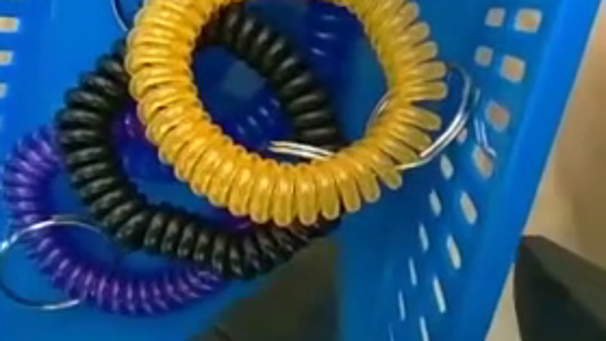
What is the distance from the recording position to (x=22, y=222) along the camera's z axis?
0.154 meters

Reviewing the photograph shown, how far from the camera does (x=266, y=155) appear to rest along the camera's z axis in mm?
128

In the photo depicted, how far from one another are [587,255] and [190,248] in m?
0.080

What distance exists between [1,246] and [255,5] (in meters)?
0.081

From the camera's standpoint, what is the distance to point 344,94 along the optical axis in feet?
0.461

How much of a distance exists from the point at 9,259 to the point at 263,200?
7.8 cm

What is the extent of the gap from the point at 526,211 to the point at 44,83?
4.45 inches

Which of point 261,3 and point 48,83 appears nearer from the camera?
point 261,3

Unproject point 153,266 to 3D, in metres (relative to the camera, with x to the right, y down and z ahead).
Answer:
(-0.032, 0.021, 0.159)

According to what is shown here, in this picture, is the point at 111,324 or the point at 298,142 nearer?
the point at 298,142

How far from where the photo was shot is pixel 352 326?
0.508 feet

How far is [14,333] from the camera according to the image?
17.1cm

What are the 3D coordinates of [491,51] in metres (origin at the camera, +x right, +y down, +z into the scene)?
(0.031, -0.020, 0.113)

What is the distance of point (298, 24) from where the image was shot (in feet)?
0.450

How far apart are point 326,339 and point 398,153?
0.128ft

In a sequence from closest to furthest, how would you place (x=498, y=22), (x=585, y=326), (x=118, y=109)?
(x=585, y=326), (x=498, y=22), (x=118, y=109)

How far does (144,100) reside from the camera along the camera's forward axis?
11.6 centimetres

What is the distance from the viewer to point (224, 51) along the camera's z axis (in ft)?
0.414

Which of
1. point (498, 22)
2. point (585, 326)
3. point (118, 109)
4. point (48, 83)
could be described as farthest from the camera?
point (48, 83)

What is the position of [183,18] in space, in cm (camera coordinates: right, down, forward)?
(-1.9, -2.5, 11.7)

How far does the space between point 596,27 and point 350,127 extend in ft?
0.171

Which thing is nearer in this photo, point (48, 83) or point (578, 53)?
point (578, 53)

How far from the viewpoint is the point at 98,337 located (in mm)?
167
